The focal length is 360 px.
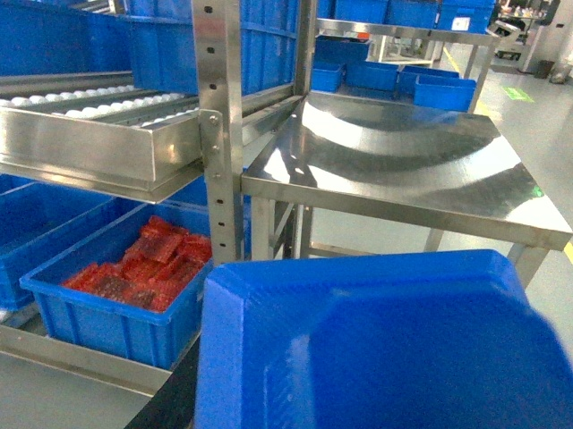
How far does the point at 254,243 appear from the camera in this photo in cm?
73.7

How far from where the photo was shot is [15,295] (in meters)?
0.888

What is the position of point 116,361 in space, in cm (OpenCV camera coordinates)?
(-39.2, 30.4, 79.3)

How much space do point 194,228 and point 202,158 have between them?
1.940ft

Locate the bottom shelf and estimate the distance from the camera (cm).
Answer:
[63,353], 82.1 cm

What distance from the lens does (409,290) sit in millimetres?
91

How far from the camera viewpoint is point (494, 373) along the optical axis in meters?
0.076

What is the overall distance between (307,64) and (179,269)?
0.720m

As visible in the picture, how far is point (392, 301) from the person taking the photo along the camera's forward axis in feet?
0.282

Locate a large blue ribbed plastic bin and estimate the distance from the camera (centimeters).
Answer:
[112, 309], 72.0 centimeters

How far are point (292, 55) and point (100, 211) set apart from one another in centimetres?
78.8

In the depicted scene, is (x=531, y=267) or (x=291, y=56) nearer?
(x=531, y=267)

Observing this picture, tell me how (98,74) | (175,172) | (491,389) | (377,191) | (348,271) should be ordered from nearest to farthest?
(491,389) < (348,271) < (175,172) < (377,191) < (98,74)

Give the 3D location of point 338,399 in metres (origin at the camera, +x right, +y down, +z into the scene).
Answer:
(0.009, 0.034, 0.070)

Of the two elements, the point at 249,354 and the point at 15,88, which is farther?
the point at 15,88

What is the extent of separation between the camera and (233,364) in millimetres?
84

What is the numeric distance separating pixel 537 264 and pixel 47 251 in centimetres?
112.3

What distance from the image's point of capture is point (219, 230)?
681 mm

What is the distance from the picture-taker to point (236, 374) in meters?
0.079
